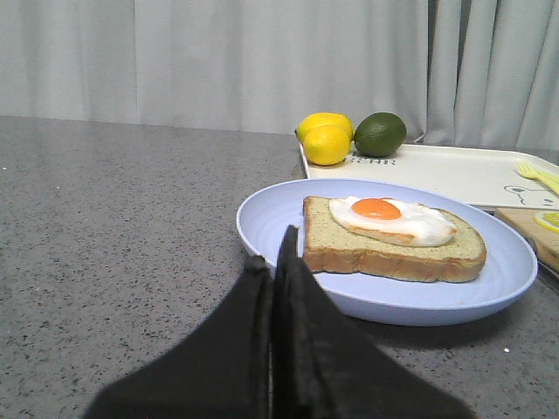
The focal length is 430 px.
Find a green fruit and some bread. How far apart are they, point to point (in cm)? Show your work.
Green fruit: at (381, 133), depth ~ 62.8 cm
Bread: at (334, 249), depth ~ 31.2 cm
Gap in the image plane ~ 16.7 cm
Depth gap = 62.8 - 31.2 = 31.6 cm
Straight-line distance = sqrt(gap in the image plane**2 + depth gap**2) = sqrt(16.7**2 + 31.6**2) = 35.7 cm
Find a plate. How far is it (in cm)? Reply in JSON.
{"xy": [430, 298], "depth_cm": 30.3}
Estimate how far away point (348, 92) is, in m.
0.771
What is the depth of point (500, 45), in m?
0.756
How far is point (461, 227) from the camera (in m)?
0.366
